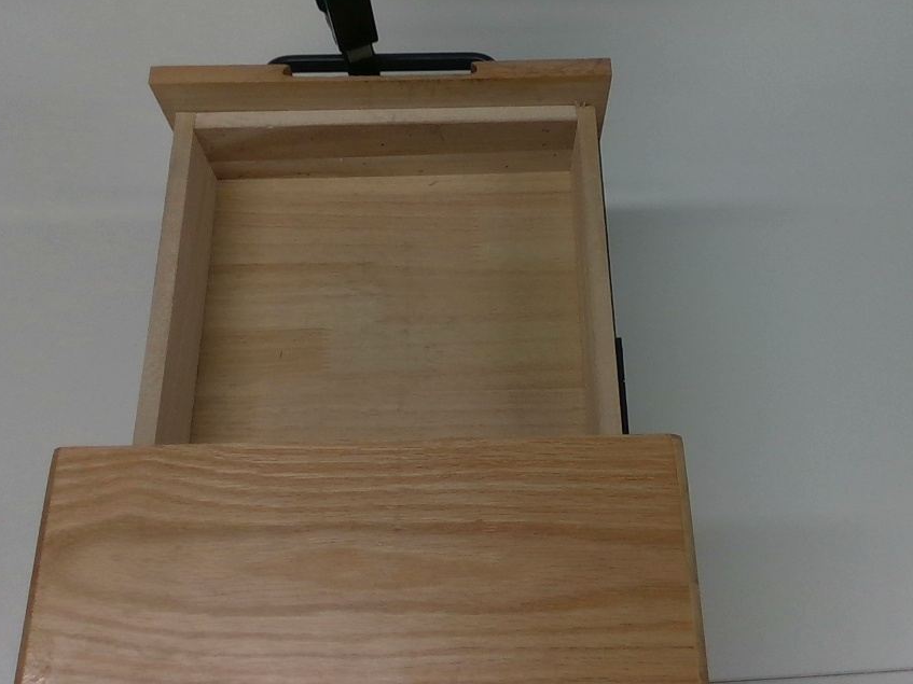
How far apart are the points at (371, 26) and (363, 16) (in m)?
0.01
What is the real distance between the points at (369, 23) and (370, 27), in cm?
0.4
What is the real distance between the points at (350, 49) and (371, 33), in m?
0.03
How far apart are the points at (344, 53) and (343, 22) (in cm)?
5.1
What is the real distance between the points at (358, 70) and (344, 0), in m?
0.07
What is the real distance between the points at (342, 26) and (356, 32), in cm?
1.6
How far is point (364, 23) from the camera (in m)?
0.63
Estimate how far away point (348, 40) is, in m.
0.63
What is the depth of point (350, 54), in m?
0.66
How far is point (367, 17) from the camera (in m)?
0.62
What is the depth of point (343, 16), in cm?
60.9
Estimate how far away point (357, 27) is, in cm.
63.2
